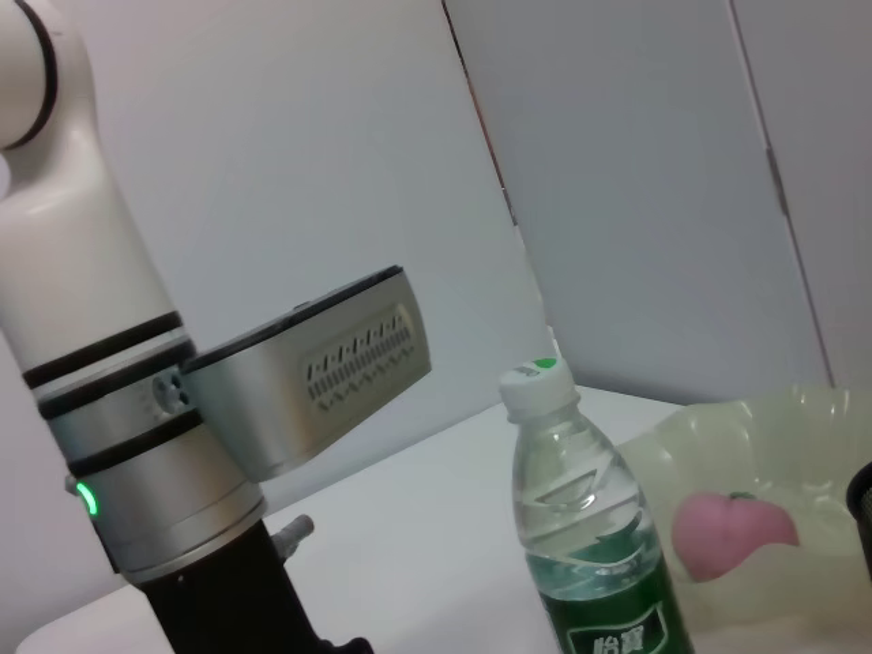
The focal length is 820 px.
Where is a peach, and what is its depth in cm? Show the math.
Position in the image: (733, 529)
Opposite edges: (675, 549), (777, 506)
Size in pixels = √((777 - 675)² + (549 - 506)²) = 111 px
Physical size ≈ 5.9 cm
Distance from the camera = focal length · physical size / size in pixels = 820 · 5.9 / 111 = 43.6 cm
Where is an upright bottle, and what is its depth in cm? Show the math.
Position in the image: (585, 545)
Opposite edges: (520, 536), (645, 497)
Size in pixels = √((645 - 520)² + (536 - 497)²) = 131 px
Physical size ≈ 5.8 cm
Distance from the camera = focal length · physical size / size in pixels = 820 · 5.8 / 131 = 36.3 cm
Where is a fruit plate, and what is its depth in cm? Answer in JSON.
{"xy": [804, 421], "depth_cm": 54.7}
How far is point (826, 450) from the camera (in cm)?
53.4
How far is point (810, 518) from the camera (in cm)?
50.9
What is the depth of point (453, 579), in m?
0.59
